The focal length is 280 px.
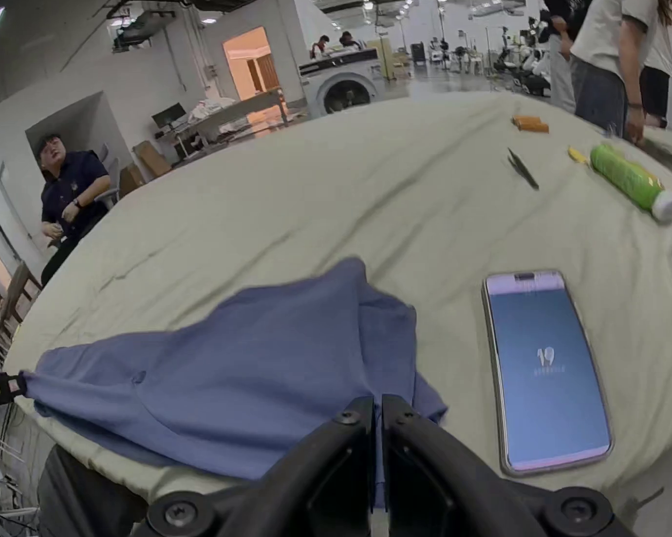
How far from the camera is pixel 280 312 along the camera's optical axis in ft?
0.79

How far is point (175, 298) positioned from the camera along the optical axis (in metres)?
0.34

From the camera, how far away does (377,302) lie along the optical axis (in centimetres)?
21.7

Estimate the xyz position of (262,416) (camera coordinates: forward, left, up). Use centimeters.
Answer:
(13.5, 4.3, -7.9)

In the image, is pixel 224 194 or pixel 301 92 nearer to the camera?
pixel 224 194

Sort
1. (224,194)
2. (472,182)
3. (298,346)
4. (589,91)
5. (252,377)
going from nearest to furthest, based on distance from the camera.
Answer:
(252,377), (298,346), (472,182), (224,194), (589,91)

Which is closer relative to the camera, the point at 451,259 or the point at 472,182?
the point at 451,259

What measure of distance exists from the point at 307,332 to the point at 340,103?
2156mm

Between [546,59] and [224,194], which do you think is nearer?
[224,194]

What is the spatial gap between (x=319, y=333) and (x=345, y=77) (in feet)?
6.90

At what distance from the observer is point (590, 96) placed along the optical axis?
858 millimetres

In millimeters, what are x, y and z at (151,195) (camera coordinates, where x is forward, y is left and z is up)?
(957, 760, 296)

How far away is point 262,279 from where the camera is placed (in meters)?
0.31

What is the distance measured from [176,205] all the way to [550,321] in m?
0.83

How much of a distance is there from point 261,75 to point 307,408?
24.846 feet

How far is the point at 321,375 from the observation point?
142 millimetres

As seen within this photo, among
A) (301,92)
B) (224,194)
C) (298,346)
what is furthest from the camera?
(301,92)

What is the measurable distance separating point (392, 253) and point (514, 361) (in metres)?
0.16

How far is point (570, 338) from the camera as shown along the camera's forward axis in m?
0.14

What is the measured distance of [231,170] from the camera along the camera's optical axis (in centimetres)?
73.5

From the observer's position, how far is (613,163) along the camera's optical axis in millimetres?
243

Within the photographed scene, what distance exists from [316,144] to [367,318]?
0.59 metres

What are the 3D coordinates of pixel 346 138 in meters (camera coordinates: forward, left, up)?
(0.646, -0.017, 0.325)
